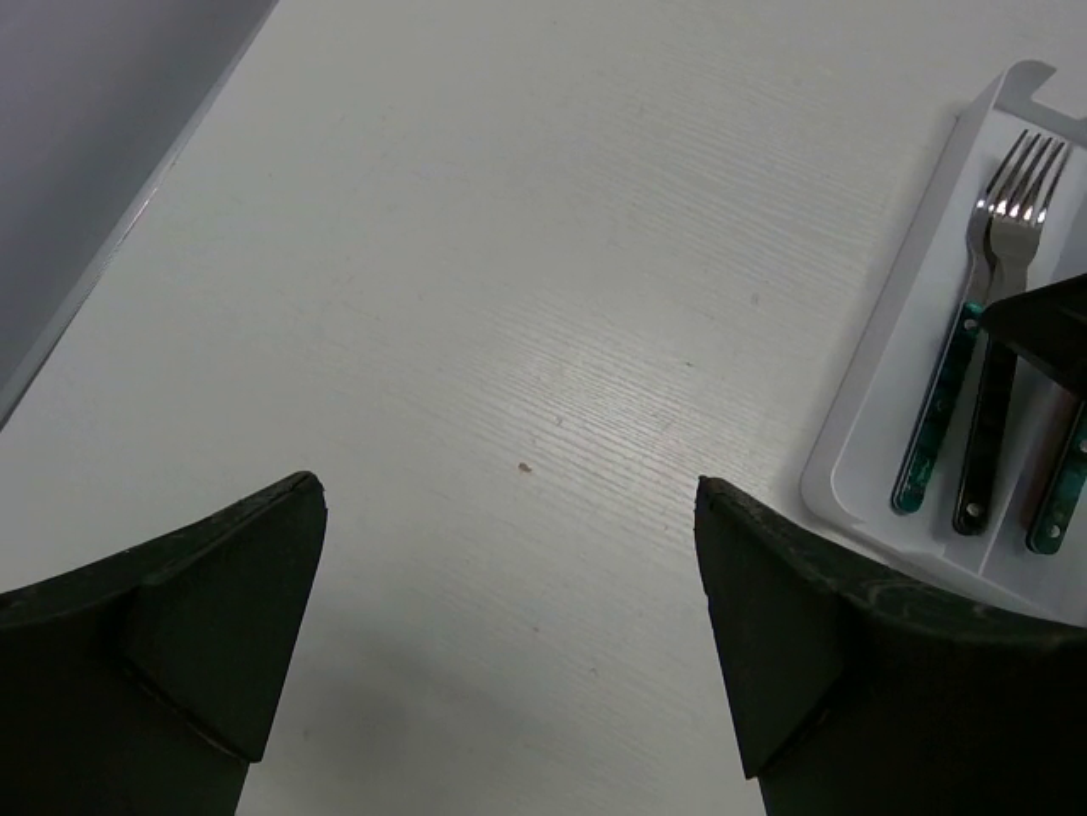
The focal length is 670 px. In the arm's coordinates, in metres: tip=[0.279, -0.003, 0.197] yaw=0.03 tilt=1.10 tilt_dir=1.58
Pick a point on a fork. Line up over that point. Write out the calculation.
Fork: at (1016, 220)
Where the gripper would land: (503, 527)
Error right in the picture ~ 0.275 m
Error up in the picture ~ 0.165 m
Picture right, in the arm's axes = (cos(yaw), sin(yaw)) = (cos(0.03), sin(0.03)) = (1.000, 0.030)
Picture up, in the arm's axes = (-sin(yaw), cos(yaw)) = (-0.030, 1.000)
Move = error right * picture right + error up * picture up = 0.275 * (1.000, 0.030) + 0.165 * (-0.030, 1.000) = (0.270, 0.173) m
New position = tip + move = (0.279, -0.003) + (0.270, 0.173) = (0.549, 0.170) m
Length of the move = sqrt(0.270**2 + 0.173**2) = 0.321 m
Already lined up (within 0.02 m)? 0.321 >= 0.02, so no
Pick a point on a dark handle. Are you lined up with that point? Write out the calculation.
Dark handle: at (945, 386)
Where the gripper would land: (503, 527)
Error right in the picture ~ 0.224 m
Error up in the picture ~ 0.071 m
Picture right, in the arm's axes = (cos(yaw), sin(yaw)) = (cos(0.03), sin(0.03)) = (1.000, 0.030)
Picture up, in the arm's axes = (-sin(yaw), cos(yaw)) = (-0.030, 1.000)
Move = error right * picture right + error up * picture up = 0.224 * (1.000, 0.030) + 0.071 * (-0.030, 1.000) = (0.222, 0.078) m
New position = tip + move = (0.279, -0.003) + (0.222, 0.078) = (0.501, 0.075) m
Length of the move = sqrt(0.222**2 + 0.078**2) = 0.235 m
Lined up (within 0.02 m)? 0.235 >= 0.02, so no
